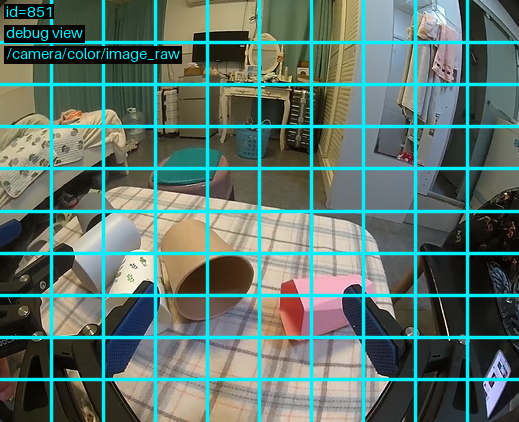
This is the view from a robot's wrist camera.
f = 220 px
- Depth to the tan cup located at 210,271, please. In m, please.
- 0.264 m
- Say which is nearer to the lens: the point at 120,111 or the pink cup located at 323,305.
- the pink cup located at 323,305
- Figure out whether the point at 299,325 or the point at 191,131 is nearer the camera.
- the point at 299,325
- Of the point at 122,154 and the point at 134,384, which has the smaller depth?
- the point at 134,384
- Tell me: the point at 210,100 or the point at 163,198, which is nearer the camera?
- the point at 163,198
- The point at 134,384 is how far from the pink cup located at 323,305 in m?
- 0.205 m
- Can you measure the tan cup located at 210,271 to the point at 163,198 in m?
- 0.233 m
